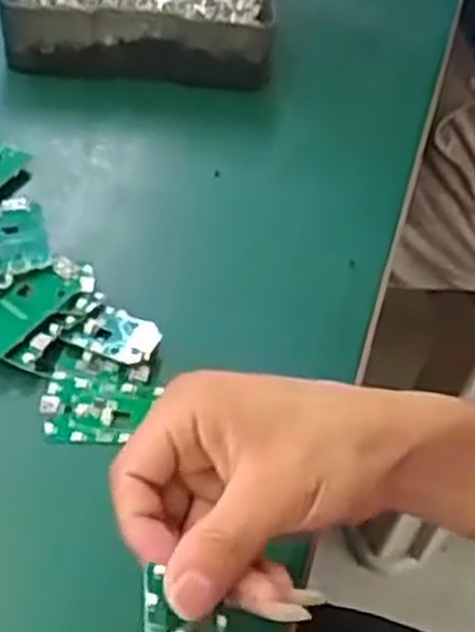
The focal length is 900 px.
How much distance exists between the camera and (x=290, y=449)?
1.080 feet

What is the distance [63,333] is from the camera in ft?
1.469

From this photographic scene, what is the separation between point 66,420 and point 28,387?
25 millimetres

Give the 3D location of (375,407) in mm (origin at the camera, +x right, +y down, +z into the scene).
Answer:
(54, 36, 351)

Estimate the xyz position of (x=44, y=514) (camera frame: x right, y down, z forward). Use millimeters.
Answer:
(-86, 89, 396)

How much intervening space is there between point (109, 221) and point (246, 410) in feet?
0.696

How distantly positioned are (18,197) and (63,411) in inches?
5.36

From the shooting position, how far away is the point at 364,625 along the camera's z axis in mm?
599

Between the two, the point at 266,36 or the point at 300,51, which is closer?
the point at 266,36

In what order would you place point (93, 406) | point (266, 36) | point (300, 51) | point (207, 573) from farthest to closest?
1. point (300, 51)
2. point (266, 36)
3. point (93, 406)
4. point (207, 573)

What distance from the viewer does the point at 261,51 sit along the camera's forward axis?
22.49 inches

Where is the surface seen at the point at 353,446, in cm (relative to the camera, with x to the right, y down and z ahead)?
(4.4, 4.9, 33.7)

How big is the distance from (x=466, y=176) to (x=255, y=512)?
540 millimetres

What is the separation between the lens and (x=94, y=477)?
1.342ft

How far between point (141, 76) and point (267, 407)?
12.18 inches

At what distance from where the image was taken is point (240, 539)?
31.0 cm

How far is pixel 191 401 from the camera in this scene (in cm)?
33.6

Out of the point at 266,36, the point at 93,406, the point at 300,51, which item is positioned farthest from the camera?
the point at 300,51

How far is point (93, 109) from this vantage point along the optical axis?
0.568 metres

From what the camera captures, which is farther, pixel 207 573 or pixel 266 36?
pixel 266 36

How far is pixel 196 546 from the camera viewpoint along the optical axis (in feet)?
1.010

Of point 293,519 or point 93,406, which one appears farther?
point 93,406
